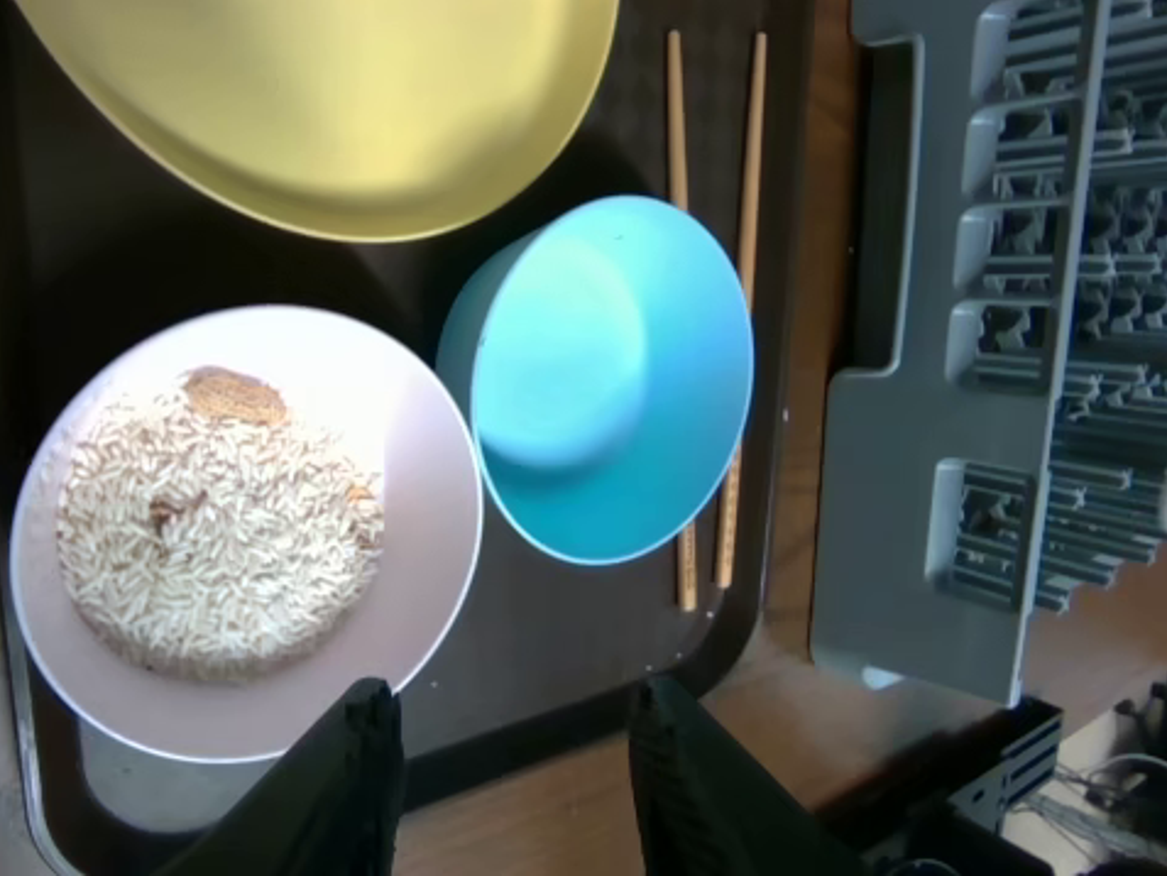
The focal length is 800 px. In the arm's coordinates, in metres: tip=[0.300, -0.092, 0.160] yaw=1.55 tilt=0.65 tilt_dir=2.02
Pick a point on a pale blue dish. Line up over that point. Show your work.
Pale blue dish: pixel (595, 336)
Going straight down, the gripper lands at: (189, 474)
Offset right in the image ≈ 0.151 m
Offset up in the image ≈ 0.035 m
Image right, in the arm's axes = (cos(yaw), sin(yaw)) = (cos(1.55), sin(1.55)) = (0.021, 1.000)
Image up, in the arm's axes = (-sin(yaw), cos(yaw)) = (-1.000, 0.021)
Move = offset right × image right + offset up × image up = 0.151 × (0.021, 1.000) + 0.035 × (-1.000, 0.021) = (-0.032, 0.152) m
Goal = tip + move = (0.300, -0.092) + (-0.032, 0.152) = (0.268, 0.060) m
Length of the move = √((-0.032)² + 0.152²) = 0.155 m
Lined up before moving (within 0.02 m)? 0.155 ≥ 0.02, so no
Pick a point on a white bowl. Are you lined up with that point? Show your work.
White bowl: pixel (351, 378)
Going straight down, the gripper lands at: (189, 474)
Offset right in the image ≈ 0.045 m
Offset up in the image ≈ 0.025 m
Image right, in the arm's axes = (cos(yaw), sin(yaw)) = (cos(1.55), sin(1.55)) = (0.021, 1.000)
Image up, in the arm's axes = (-sin(yaw), cos(yaw)) = (-1.000, 0.021)
Move = offset right × image right + offset up × image up = 0.045 × (0.021, 1.000) + 0.025 × (-1.000, 0.021) = (-0.024, 0.046) m
Goal = tip + move = (0.300, -0.092) + (-0.024, 0.046) = (0.276, -0.046) m
Length of the move = √((-0.024)² + 0.046²) = 0.052 m
Lined up (within 0.02 m)? 0.052 ≥ 0.02, so no
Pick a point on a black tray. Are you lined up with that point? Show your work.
Black tray: pixel (106, 253)
Going straight down, the gripper lands at: (189, 474)
Offset right in the image ≈ -0.015 m
Offset up in the image ≈ 0.061 m
Image right, in the arm's axes = (cos(yaw), sin(yaw)) = (cos(1.55), sin(1.55)) = (0.021, 1.000)
Image up, in the arm's axes = (-sin(yaw), cos(yaw)) = (-1.000, 0.021)
Move = offset right × image right + offset up × image up = -0.015 × (0.021, 1.000) + 0.061 × (-1.000, 0.021) = (-0.061, -0.014) m
Goal = tip + move = (0.300, -0.092) + (-0.061, -0.014) = (0.239, -0.106) m
Length of the move = √((-0.061)² + (-0.014)²) = 0.063 m
Lined up (within 0.02 m)? 0.063 ≥ 0.02, so no
